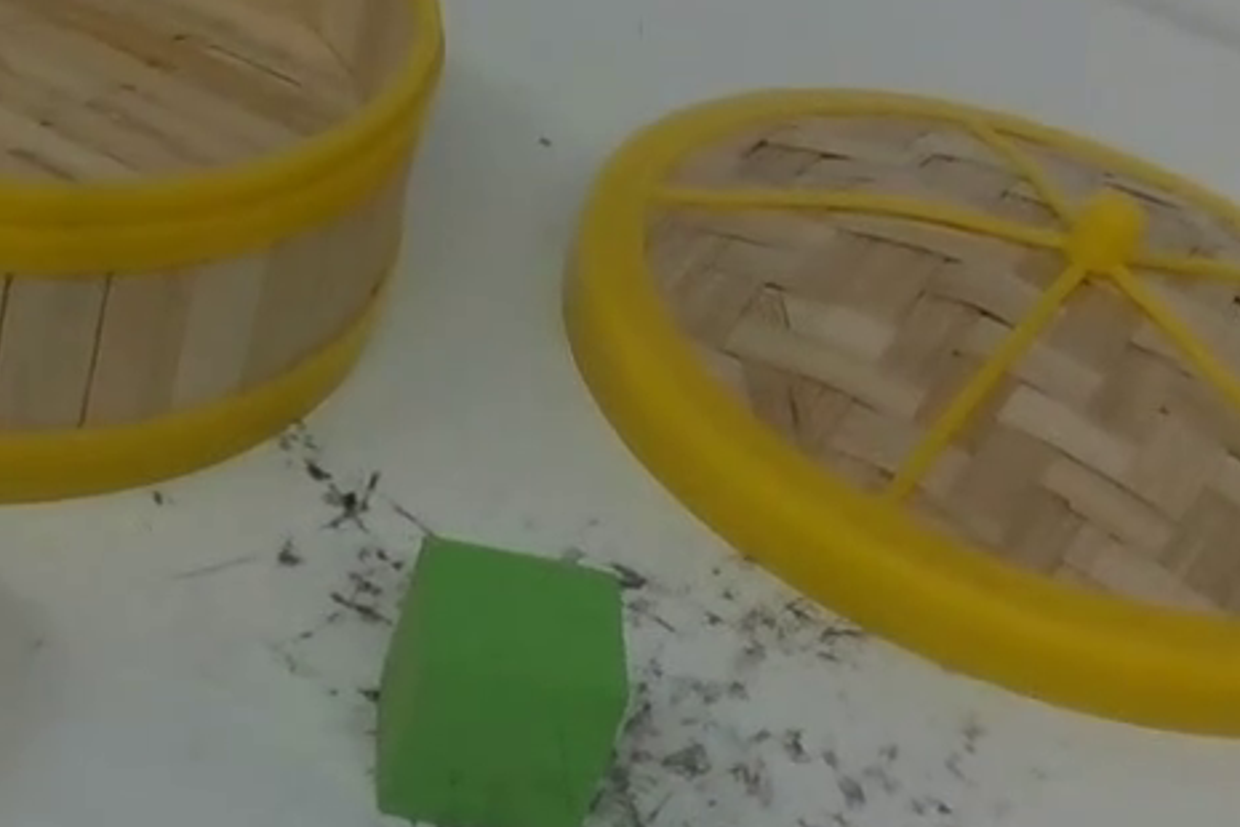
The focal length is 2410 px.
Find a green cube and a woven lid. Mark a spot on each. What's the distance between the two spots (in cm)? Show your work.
Green cube: at (500, 694), depth ≈ 39.0 cm
Woven lid: at (1070, 428), depth ≈ 49.4 cm
Gap in the image plane ≈ 13.0 cm
Depth gap = 49.4 - 39.0 = 10.4 cm
Distance = sqrt(gap in the image plane^2 + depth gap^2) = sqrt(13.0^2 + 10.4^2) = 16.6 cm
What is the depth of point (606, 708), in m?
0.390
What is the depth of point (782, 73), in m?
0.665
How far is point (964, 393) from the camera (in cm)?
49.8
